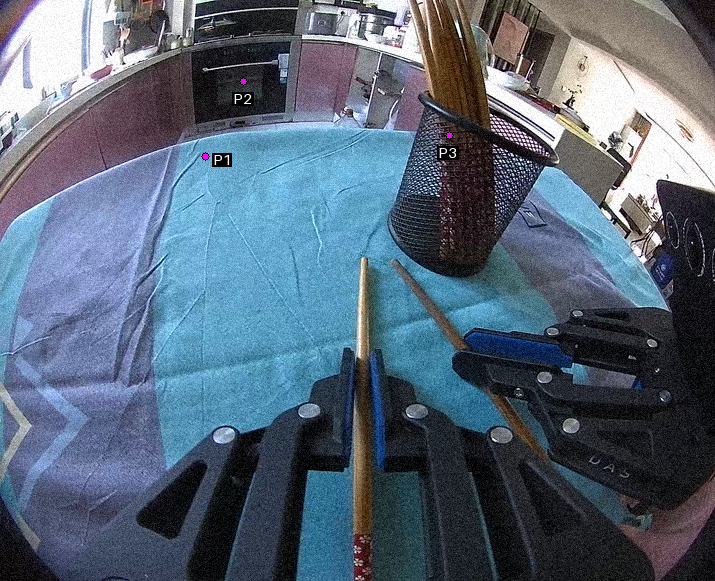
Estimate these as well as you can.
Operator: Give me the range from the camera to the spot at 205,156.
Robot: 20.3 centimetres
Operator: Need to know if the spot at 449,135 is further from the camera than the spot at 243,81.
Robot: No
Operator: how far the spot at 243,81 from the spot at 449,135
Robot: 223.2 centimetres
